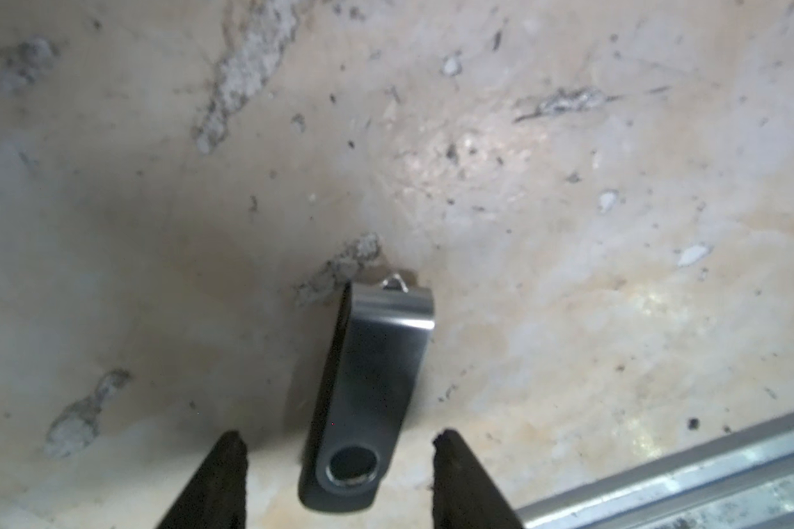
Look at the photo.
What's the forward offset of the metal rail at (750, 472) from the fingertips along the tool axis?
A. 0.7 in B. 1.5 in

A

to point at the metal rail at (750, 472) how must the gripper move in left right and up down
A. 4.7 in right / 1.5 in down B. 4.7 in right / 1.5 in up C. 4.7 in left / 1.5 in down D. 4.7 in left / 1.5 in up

A

